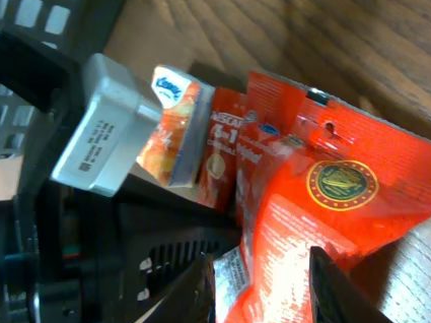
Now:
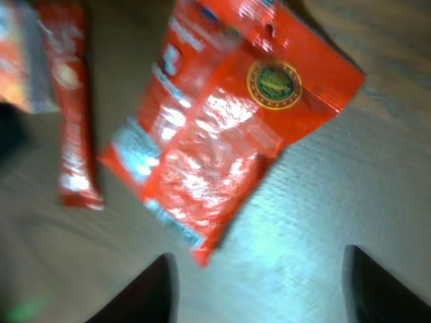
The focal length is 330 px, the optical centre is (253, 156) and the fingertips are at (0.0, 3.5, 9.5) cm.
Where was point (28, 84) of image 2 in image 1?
[173, 159]
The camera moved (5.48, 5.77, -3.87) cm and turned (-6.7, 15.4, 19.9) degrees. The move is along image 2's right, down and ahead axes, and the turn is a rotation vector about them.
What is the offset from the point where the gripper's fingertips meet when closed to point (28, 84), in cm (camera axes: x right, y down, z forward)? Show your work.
Same point in image 1: (173, 159)
Lens distortion: small
With the camera's turn undone = (173, 159) rotated by (6.7, -15.4, -19.9) degrees = (71, 166)
Shift in y = 166 − 84 = 82 px
Pixels from centre = 166 − 156 = 10 px
Depth = (focal length × move down − pixels from centre × move ahead) ÷ shift = (330 × 5.77 − 10 × (-3.87)) ÷ 82 = (1904.1 − (-38.7)) ÷ 82 = 1942.8 ÷ 82 = 23.7 cm
Right of the camera = (x − centre x) × depth ÷ focal length = (28 − 253) × 23.7 ÷ 330 = -16.2 cm
Down from the camera = (y − centre y) × depth ÷ focal length = (84 − 156) × 23.7 ÷ 330 = -5.2 cm
Offset = (right, down, depth) − fingertips = (-16.2, -5.2, 23.7) − (0.0, 3.5, 9.5) = (-16.2, -8.7, 14.2) cm
Is that point where the fingertips would close? no
